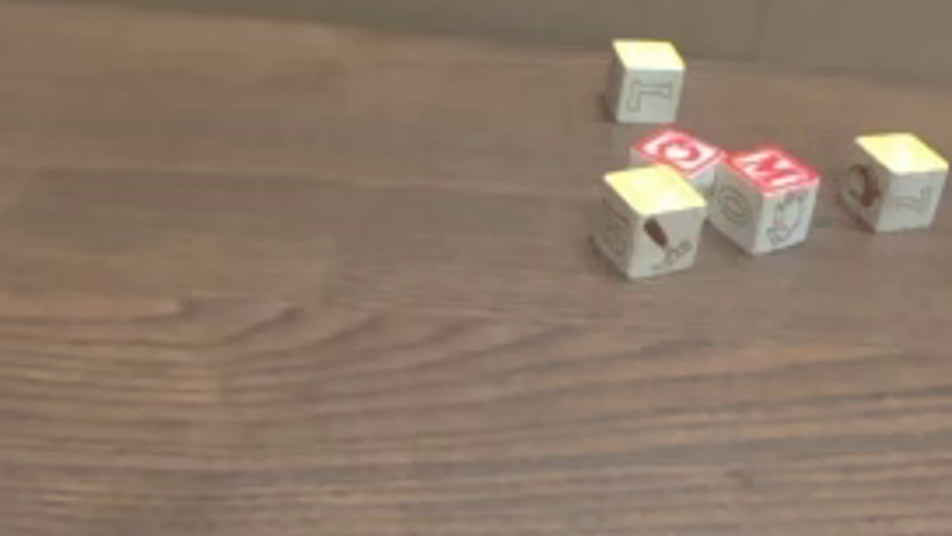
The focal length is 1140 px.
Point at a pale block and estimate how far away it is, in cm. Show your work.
Position in the image: (764, 180)
Opposite edges: (764, 148), (764, 253)
Size in pixels = 253 - 148 = 105 px
Real size ≈ 4.3 cm
Distance from the camera = focal length · real size / size in pixels = 1140 · 4.3 / 105 = 46.7 cm
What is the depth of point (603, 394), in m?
0.38
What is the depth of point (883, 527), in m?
0.34
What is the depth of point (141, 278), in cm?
40.2
